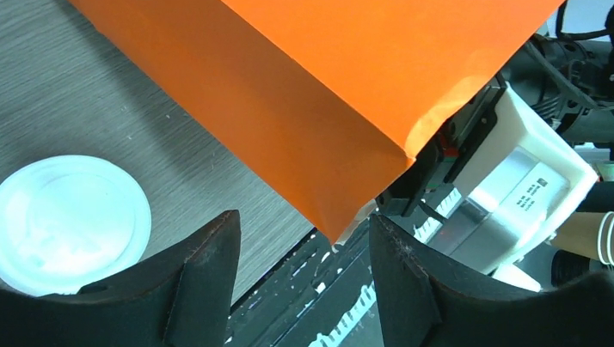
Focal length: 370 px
So which is further, point [270, 194] or point [144, 322]? Answer: point [270, 194]
Are the camera and point [119, 54] separated by more than 50 cm? Answer: no
For this image, determine the depth of point [138, 336]. Report lengths in centimeters. Answer: 6.1
Let me know the depth of point [354, 118]. Report lengths in centimeters. Answer: 11.9
Please give distance of point [270, 194] from point [119, 54]. Report lengths in centimeters. Answer: 17.5
